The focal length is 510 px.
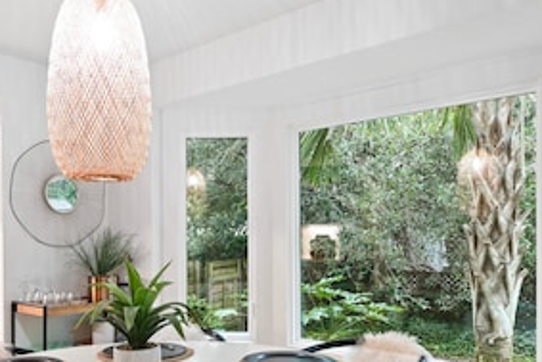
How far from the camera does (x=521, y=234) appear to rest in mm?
2852

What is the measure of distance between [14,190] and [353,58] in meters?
2.27

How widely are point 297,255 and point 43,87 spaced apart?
2127mm

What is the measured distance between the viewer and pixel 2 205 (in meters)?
3.14

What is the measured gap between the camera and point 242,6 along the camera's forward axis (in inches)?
112

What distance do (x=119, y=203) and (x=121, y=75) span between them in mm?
2191

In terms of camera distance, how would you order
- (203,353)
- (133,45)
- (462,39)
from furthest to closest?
(462,39), (203,353), (133,45)

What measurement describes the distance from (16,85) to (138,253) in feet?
4.66

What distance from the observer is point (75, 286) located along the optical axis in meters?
3.46

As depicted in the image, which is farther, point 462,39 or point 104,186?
point 104,186

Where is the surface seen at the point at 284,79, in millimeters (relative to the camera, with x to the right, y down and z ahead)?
(50, -577, 3087)

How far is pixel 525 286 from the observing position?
9.24 ft

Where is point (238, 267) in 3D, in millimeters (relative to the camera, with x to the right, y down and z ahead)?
(-257, 633, 3620)

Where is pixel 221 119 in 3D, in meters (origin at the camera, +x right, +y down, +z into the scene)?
(-0.39, -0.42, 3.69)

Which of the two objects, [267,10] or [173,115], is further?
[173,115]

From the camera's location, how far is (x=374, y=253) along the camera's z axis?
10.9 ft

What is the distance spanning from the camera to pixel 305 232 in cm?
354

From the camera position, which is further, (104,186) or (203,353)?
(104,186)

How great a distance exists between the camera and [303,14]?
2897mm

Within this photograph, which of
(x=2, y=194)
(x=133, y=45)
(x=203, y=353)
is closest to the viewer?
(x=133, y=45)

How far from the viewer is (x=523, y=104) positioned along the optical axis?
289cm

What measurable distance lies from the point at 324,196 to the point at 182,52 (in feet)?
4.44

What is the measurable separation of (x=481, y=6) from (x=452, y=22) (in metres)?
0.12
